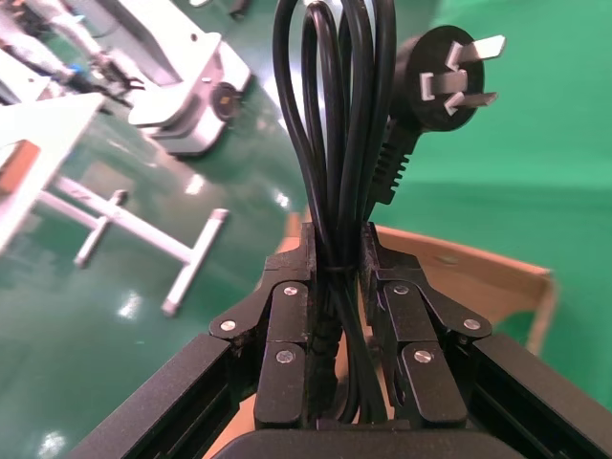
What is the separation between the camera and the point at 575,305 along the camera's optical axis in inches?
12.62

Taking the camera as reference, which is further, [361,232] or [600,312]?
[600,312]

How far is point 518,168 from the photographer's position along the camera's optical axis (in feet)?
1.298

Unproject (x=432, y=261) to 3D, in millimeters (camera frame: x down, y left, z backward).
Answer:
(29, -113, -367)

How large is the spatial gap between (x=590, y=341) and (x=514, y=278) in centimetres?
6.9

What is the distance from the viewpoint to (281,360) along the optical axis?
0.095 metres

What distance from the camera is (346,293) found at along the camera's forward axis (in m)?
0.157

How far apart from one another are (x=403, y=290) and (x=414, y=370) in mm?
33

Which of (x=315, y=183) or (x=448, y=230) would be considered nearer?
(x=315, y=183)

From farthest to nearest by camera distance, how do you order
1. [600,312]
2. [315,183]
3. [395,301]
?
[600,312] → [315,183] → [395,301]

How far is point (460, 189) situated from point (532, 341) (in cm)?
17.0

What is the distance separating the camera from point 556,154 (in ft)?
1.256

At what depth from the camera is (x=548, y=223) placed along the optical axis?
359 mm

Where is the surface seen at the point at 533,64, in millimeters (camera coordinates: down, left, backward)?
(-176, -243, -439)

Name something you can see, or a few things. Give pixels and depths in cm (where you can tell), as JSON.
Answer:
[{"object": "coiled power cord", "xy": [337, 114]}, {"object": "box", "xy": [480, 277], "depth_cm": 34.9}]

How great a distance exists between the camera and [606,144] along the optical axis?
36.3 cm

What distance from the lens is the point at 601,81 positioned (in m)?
0.392
